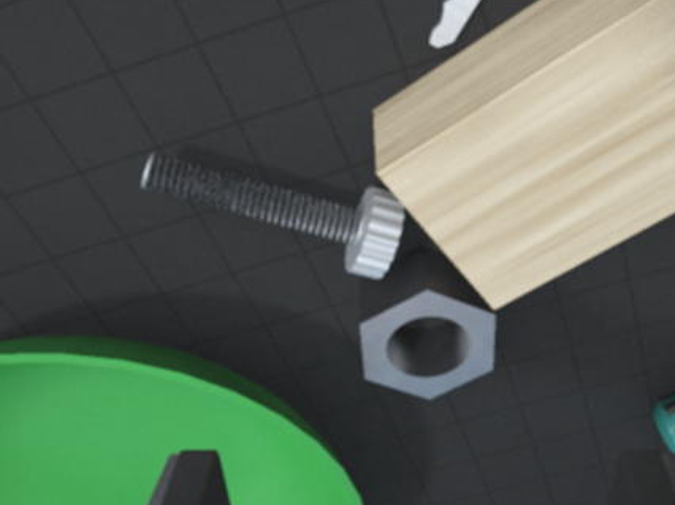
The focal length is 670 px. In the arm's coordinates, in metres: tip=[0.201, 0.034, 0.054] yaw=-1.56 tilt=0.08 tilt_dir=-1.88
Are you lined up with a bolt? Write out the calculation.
Bolt: pixel (352, 225)
Spot straight below the gripper: (395, 217)
Offset right in the picture: about -0.011 m
Offset up in the picture: about -0.005 m
Picture right, in the arm's axes = (cos(yaw), sin(yaw)) = (cos(-1.56), sin(-1.56)) = (0.011, -1.000)
Picture up, in the arm's axes = (-sin(yaw), cos(yaw)) = (1.000, 0.011)
Move = offset right * picture right + offset up * picture up = -0.011 * (0.011, -1.000) + (-0.005) * (1.000, 0.011) = (-0.005, 0.011) m
Goal = tip + move = (0.201, 0.034) + (-0.005, 0.011) = (0.196, 0.045) m
Distance to move = sqrt((-0.005)^2 + 0.011^2) = 0.012 m
Lined up (within 0.02 m)? 0.012 < 0.02, so yes
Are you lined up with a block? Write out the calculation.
Block: pixel (593, 113)
Spot straight below the gripper: (395, 217)
Offset right in the picture: about 0.043 m
Offset up in the picture: about 0.036 m
Picture right, in the arm's axes = (cos(yaw), sin(yaw)) = (cos(-1.56), sin(-1.56)) = (0.011, -1.000)
Picture up, in the arm's axes = (-sin(yaw), cos(yaw)) = (1.000, 0.011)
Move = offset right * picture right + offset up * picture up = 0.043 * (0.011, -1.000) + 0.036 * (1.000, 0.011) = (0.036, -0.043) m
Goal = tip + move = (0.201, 0.034) + (0.036, -0.043) = (0.237, -0.009) m
Distance to move = sqrt(0.036^2 + (-0.043)^2) = 0.056 m
Lined up (within 0.02 m)? 0.056 >= 0.02, so no
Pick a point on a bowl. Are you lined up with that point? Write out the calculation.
Bowl: pixel (102, 448)
Spot straight below the gripper: (395, 217)
Offset right in the picture: about -0.104 m
Offset up in the picture: about -0.102 m
Picture right, in the arm's axes = (cos(yaw), sin(yaw)) = (cos(-1.56), sin(-1.56)) = (0.011, -1.000)
Picture up, in the arm's axes = (-sin(yaw), cos(yaw)) = (1.000, 0.011)
Move = offset right * picture right + offset up * picture up = -0.104 * (0.011, -1.000) + (-0.102) * (1.000, 0.011) = (-0.103, 0.103) m
Goal = tip + move = (0.201, 0.034) + (-0.103, 0.103) = (0.098, 0.137) m
Distance to move = sqrt((-0.103)^2 + 0.103^2) = 0.146 m
Lined up (within 0.02 m)? 0.146 >= 0.02, so no
